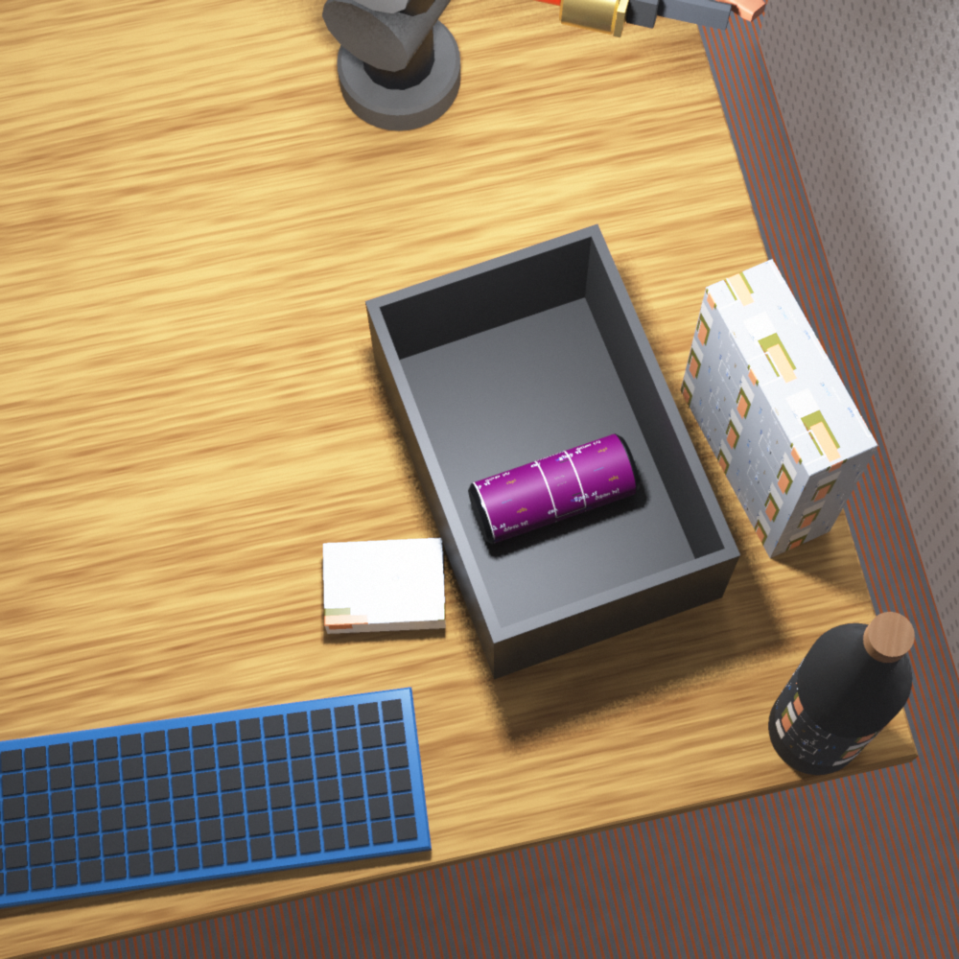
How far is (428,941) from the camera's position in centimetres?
230.5

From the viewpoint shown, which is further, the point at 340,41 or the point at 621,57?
the point at 621,57

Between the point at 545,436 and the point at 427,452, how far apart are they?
16.1cm

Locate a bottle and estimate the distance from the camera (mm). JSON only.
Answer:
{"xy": [843, 694], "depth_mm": 1268}

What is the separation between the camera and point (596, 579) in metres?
1.51

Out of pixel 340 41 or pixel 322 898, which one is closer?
pixel 340 41

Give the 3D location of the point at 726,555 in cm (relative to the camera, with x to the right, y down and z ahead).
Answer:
(18.8, 5.8, 139.9)

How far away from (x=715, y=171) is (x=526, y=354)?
247 mm

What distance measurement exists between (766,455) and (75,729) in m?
0.59

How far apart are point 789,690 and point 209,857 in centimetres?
46.6

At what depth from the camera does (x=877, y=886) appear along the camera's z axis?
7.620ft

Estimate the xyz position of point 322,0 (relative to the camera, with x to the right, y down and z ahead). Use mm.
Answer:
(-146, -445, 1705)

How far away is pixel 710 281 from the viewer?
1.61m

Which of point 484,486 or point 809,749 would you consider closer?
point 809,749

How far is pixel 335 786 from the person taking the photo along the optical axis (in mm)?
1446

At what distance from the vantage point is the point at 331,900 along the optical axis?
2323mm

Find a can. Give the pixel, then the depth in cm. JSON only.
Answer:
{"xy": [553, 488], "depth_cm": 148.7}

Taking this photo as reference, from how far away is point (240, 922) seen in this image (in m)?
2.31

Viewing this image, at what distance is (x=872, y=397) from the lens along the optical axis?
2535mm
